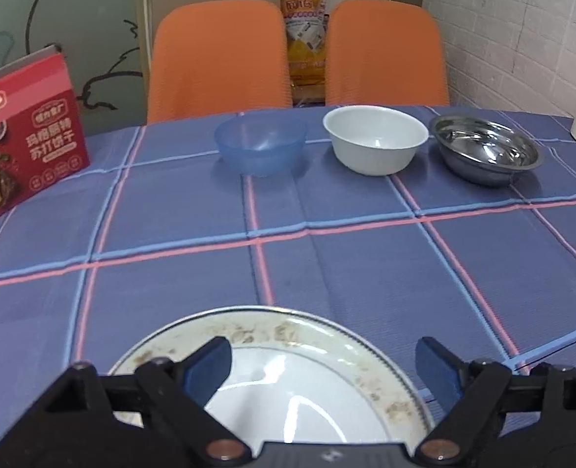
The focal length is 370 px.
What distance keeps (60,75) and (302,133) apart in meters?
0.313

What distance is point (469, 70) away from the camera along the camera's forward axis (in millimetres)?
1016

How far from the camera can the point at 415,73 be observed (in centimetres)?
93.5

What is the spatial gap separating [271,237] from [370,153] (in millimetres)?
131

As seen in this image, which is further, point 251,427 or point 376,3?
point 376,3

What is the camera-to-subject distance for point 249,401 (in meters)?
0.188

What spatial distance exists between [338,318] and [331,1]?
1.343 meters

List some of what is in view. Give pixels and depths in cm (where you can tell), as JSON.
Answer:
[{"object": "white bowl", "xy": [375, 139]}, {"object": "blue checked tablecloth", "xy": [324, 261], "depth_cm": 29.0}, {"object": "steel bowl", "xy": [486, 149], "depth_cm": 40.9}, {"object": "blue plastic bowl", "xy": [260, 144]}, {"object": "red cracker box", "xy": [5, 144]}]

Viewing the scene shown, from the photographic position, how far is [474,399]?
71 millimetres

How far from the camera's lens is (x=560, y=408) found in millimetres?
61

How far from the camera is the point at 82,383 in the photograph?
0.082 m

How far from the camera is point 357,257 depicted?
0.293 metres

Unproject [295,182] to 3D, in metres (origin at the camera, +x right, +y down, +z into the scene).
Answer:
(0.007, -0.054, 0.379)

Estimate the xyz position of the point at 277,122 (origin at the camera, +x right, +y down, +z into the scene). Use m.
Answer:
(-0.015, -0.133, 0.426)

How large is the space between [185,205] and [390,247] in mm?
198

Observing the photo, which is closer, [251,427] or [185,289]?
[251,427]

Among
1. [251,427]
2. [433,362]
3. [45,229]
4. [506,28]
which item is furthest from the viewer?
[506,28]

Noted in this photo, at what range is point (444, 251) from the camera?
0.297 m
